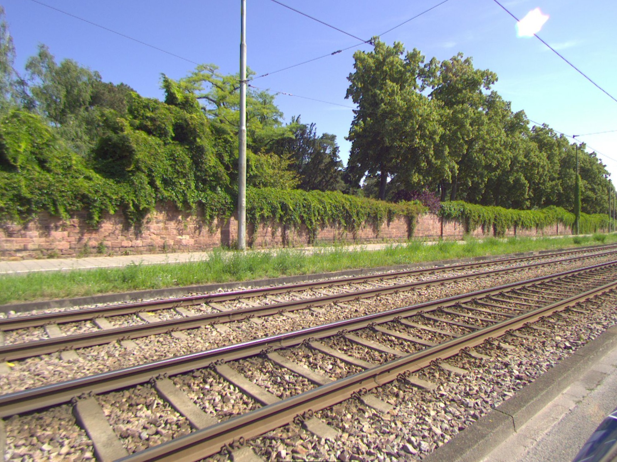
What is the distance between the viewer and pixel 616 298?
26.1 feet

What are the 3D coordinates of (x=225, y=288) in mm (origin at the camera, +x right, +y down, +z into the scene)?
(-1839, 1218, 8465)

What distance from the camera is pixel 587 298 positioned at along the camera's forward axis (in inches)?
307

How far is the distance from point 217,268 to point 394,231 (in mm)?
16766

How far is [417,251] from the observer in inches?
577

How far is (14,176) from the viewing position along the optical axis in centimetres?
1100

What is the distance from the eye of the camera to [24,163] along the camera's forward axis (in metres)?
11.5

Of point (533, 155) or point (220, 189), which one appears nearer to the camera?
point (220, 189)

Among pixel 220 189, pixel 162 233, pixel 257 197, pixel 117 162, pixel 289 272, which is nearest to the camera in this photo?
pixel 289 272

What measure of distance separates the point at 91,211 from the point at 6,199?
221 centimetres

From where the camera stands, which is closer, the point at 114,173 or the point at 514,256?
the point at 114,173

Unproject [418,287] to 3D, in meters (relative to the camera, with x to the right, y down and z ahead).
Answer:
(2.69, 1.31, 9.30)

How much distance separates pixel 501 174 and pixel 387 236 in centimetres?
2599

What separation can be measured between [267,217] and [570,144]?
64.6m

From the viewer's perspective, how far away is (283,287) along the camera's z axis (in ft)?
28.2

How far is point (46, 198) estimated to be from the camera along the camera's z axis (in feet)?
37.6

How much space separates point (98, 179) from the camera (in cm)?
1254

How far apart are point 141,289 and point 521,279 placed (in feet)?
31.6

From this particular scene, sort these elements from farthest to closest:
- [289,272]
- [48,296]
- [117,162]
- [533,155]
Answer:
[533,155]
[117,162]
[289,272]
[48,296]

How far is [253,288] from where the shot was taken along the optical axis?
8.04 m

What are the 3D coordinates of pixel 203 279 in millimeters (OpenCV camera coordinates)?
(-2281, 1017, 8340)

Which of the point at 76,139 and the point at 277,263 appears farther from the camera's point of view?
the point at 76,139

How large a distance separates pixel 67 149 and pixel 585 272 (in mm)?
17653
